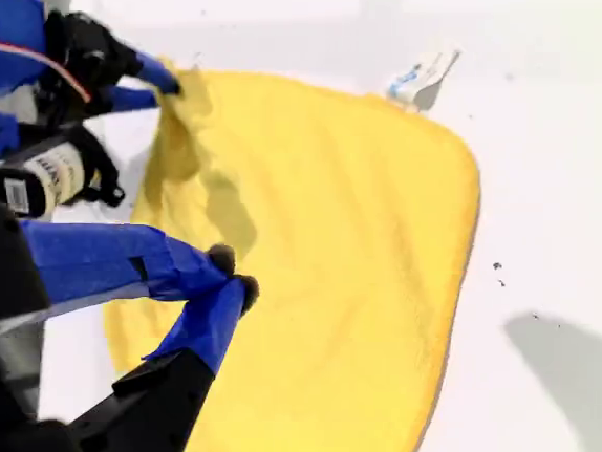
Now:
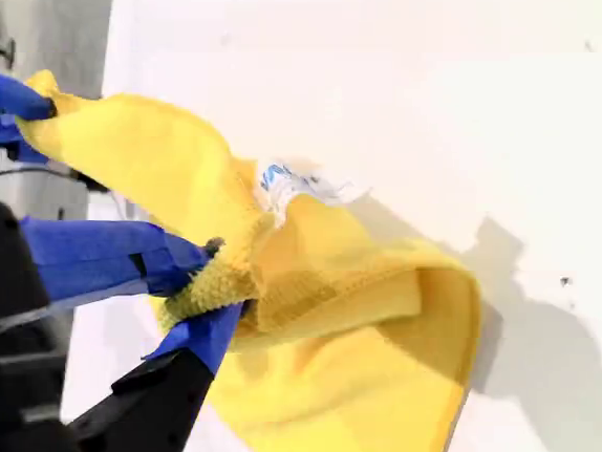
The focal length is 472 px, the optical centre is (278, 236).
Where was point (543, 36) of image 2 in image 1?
[474, 69]
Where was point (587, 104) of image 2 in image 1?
[510, 124]
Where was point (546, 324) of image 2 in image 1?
[489, 297]
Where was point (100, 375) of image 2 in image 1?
[77, 384]
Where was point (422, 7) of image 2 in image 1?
[373, 42]
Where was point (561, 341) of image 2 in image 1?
[501, 309]
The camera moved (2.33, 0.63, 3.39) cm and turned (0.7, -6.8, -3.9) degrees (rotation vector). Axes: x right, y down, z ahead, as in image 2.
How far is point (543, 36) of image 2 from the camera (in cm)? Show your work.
Same point in image 1: (474, 69)
Lens distortion: small
Corrected for the turn = (474, 69) rotated by (-0.7, 6.8, 3.9) degrees = (554, 82)
Disparity in y = 82 − 36 = 46 px
Pixels from centre = 82 − 236 = -154 px
Depth = (focal length × move down − pixels from centre × move ahead) ÷ disparity = (472 × 0.63 − (-154) × 3.39) ÷ 46 = (297.36 − (-522.06)) ÷ 46 = 819.42 ÷ 46 = 17.8 cm
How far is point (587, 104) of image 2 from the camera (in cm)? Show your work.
Same point in image 1: (510, 124)
Lens distortion: small
Corrected for the turn = (510, 124) rotated by (-0.7, 6.8, 3.9) degrees = (591, 141)
Disparity in y = 141 − 104 = 37 px
Pixels from centre = 141 − 236 = -95 px
Depth = (focal length × move down − pixels from centre × move ahead) ÷ disparity = (472 × 0.63 − (-95) × 3.39) ÷ 37 = (297.36 − (-322.05)) ÷ 37 = 619.41 ÷ 37 = 16.7 cm
